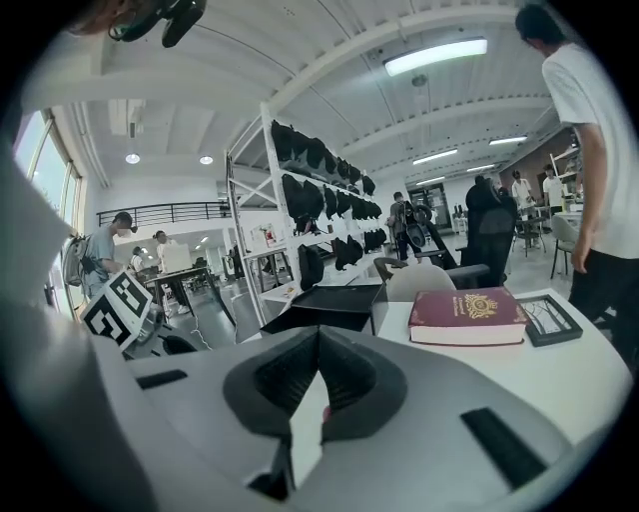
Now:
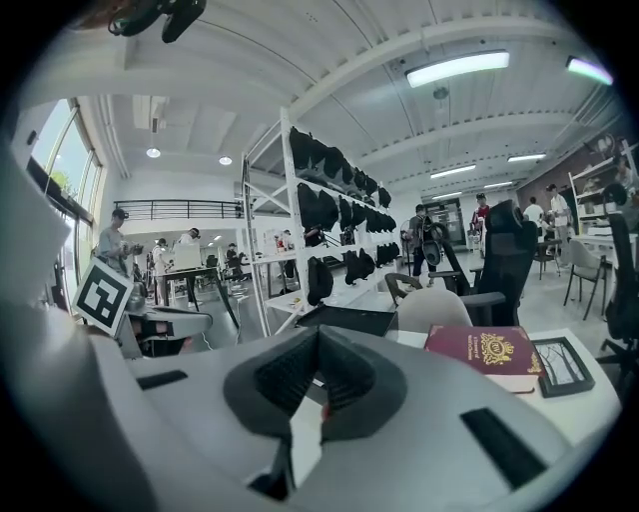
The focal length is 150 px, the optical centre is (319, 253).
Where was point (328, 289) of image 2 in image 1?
[320, 275]
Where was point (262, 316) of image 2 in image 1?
[257, 310]
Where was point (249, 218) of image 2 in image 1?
[236, 215]
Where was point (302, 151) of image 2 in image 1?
[284, 143]
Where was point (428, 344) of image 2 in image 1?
[415, 308]
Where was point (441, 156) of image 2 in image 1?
[423, 142]
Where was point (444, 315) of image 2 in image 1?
[432, 288]
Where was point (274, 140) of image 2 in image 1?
[255, 134]
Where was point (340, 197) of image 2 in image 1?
[325, 186]
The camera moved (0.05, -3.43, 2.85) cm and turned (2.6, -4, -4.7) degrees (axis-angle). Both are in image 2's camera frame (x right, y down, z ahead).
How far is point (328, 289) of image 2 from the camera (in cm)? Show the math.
Same point in image 1: (320, 275)
Lens distortion: small
With the camera's turn undone = (320, 275) rotated by (-2.6, 4, 4.7) degrees = (328, 283)
Disparity in y = 283 - 289 = -6 px, too small to triangulate
Estimated depth ~ 76.2 cm
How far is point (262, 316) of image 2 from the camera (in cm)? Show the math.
Same point in image 1: (257, 310)
Lens distortion: small
With the camera's turn undone = (257, 310) rotated by (-2.6, 4, 4.7) degrees = (263, 311)
Disparity in y = 311 - 316 = -5 px, too small to triangulate
Estimated depth ~ 113.7 cm
